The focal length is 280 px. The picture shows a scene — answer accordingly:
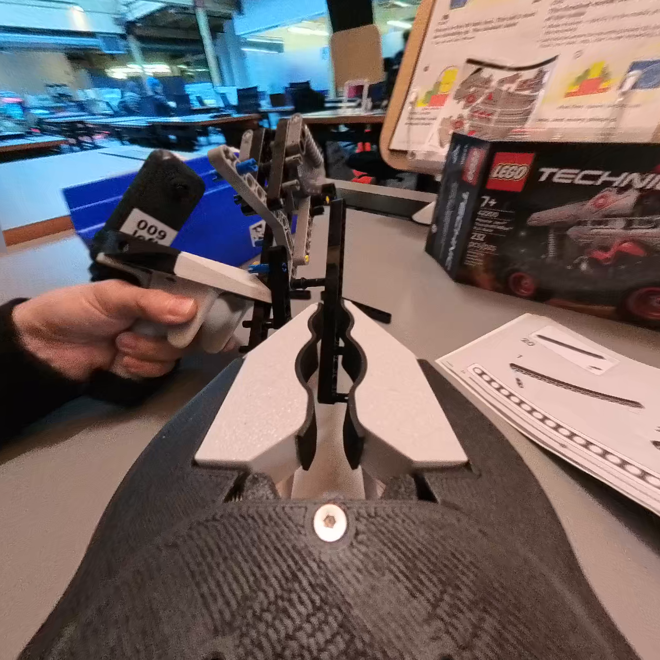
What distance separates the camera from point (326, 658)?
0.120ft

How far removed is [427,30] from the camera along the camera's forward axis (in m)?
0.379

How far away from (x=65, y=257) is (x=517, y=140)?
62.1 cm

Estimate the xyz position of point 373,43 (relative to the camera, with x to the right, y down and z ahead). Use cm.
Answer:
(23.4, -153.3, 148.0)

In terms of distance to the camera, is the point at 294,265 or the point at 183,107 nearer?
the point at 294,265

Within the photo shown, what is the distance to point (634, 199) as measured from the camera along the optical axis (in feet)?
0.695

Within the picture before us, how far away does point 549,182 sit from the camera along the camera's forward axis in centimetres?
23.4

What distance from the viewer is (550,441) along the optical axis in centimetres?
17.2

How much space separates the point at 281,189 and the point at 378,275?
0.748ft

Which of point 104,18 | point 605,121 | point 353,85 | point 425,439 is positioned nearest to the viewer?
point 425,439

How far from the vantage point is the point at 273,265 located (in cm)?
15.4

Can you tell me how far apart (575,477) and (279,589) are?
198mm

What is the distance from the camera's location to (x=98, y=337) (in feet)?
0.628

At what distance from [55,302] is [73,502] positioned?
124 millimetres

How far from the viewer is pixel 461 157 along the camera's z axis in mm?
292

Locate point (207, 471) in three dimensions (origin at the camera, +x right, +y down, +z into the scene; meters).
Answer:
(-0.027, 0.031, 0.062)

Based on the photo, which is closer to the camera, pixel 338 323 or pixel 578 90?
pixel 338 323
